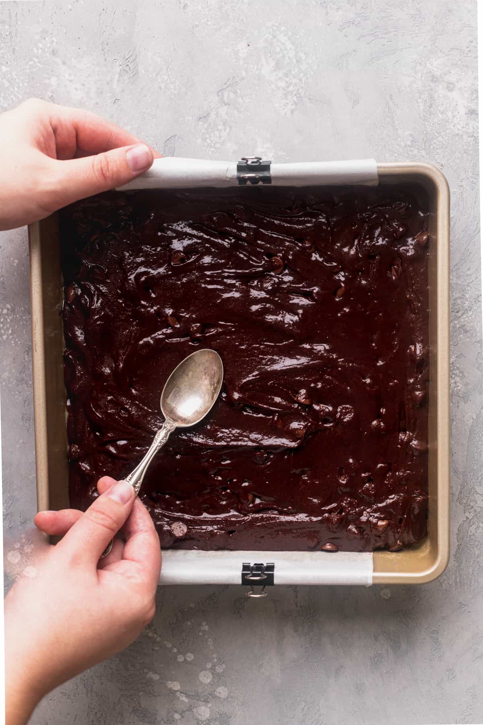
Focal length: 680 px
Can you tell if the silver spoon seen at (182, 404) is more than 60 centimeters away from the camera? (Y/N)
N
Would the spot at (110, 315) be more than 30 centimeters from the camera in this shot? (Y/N)
Y
How far does the spot at (405, 358) sit from the chocolate brownie batter seen at (275, 349)? Round it.
7 centimeters
